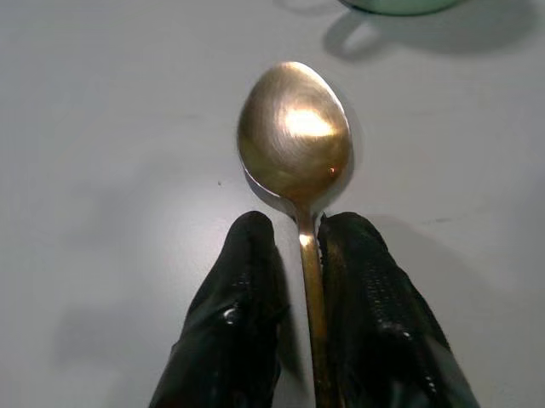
When the point at (294,74) and the point at (363,223) are compared by distance to the camera, the closer is the point at (363,223).
From where the picture was taken, the point at (308,148) is about 0.118 m away.
Looking through the camera, the point at (317,138) is about 0.118 m away.
